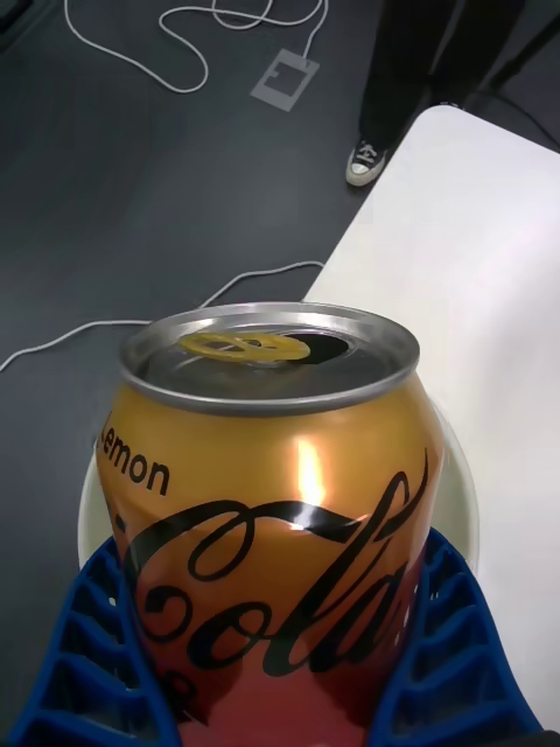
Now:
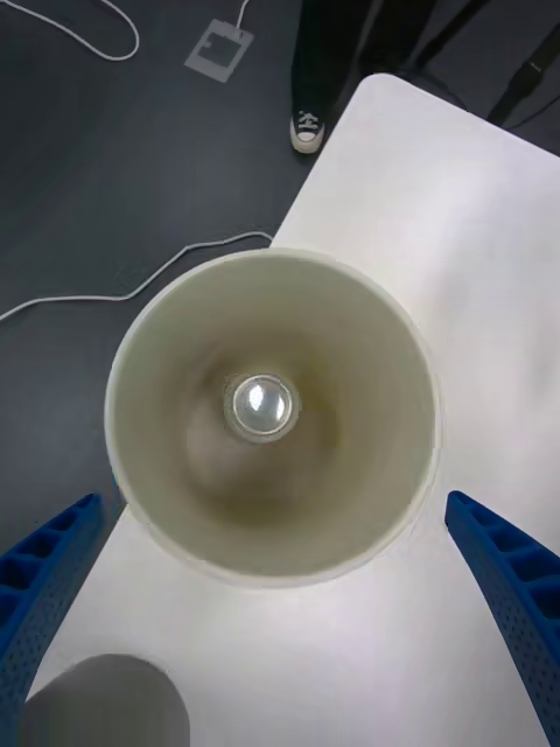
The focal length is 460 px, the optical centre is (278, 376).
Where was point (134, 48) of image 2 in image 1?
[203, 79]
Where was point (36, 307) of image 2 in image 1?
[94, 329]
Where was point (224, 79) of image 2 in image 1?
[288, 108]
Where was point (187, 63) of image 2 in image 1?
[253, 93]
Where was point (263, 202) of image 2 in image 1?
[320, 230]
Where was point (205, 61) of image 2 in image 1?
[271, 90]
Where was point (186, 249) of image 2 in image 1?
[239, 277]
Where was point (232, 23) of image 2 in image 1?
[299, 53]
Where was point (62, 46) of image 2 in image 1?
[136, 81]
